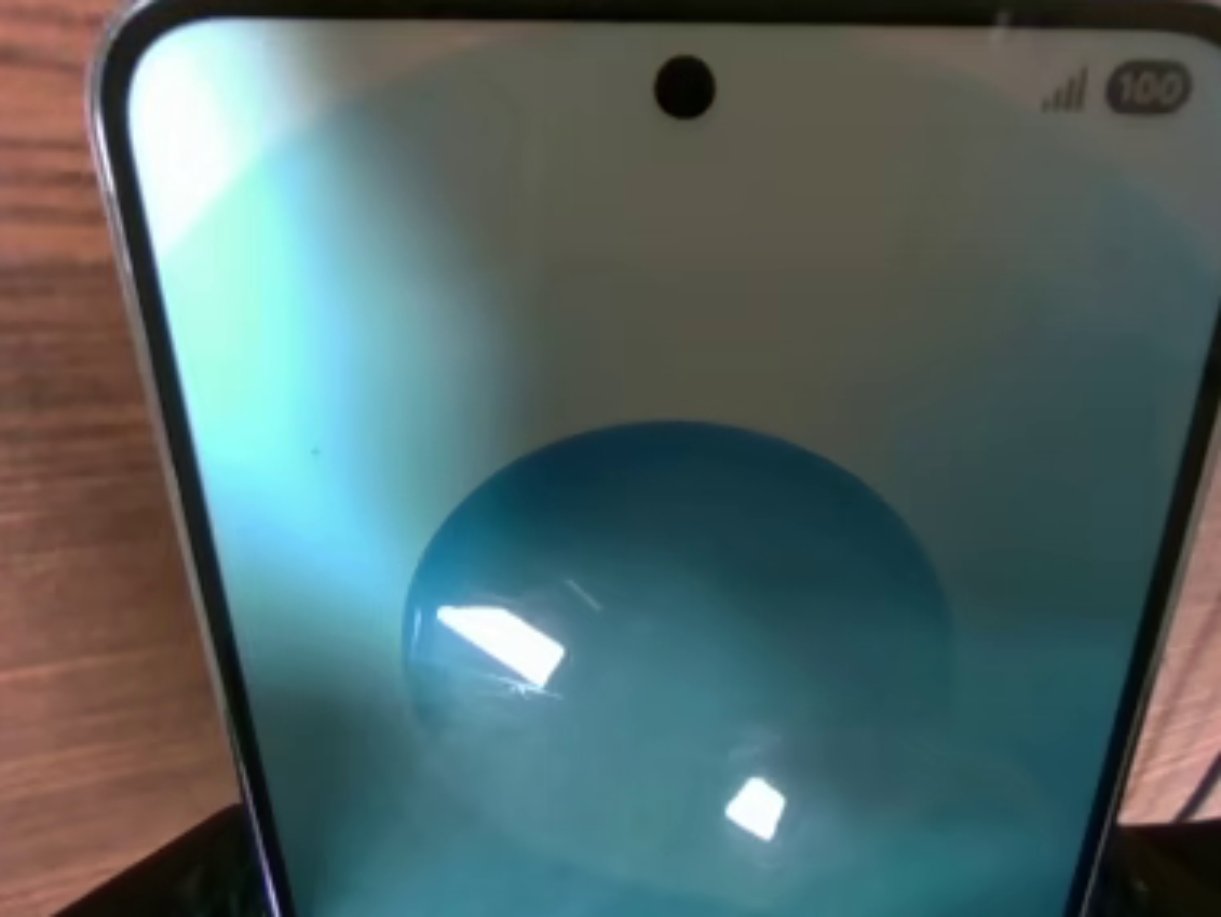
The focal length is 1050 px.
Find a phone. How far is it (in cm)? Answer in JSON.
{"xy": [688, 296], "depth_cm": 6.1}
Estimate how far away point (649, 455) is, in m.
0.065
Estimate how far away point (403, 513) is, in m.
0.067
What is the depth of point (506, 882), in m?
0.080
